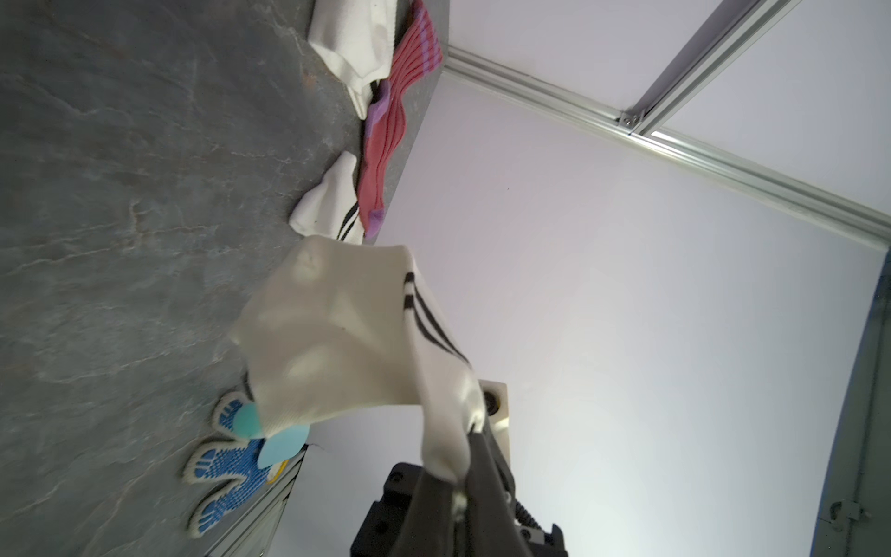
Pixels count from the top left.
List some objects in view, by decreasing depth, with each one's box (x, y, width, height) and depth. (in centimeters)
- red striped sock: [358, 0, 85, 238]; 36.1 cm
- blue white glove: [183, 391, 100, 147]; 28.8 cm

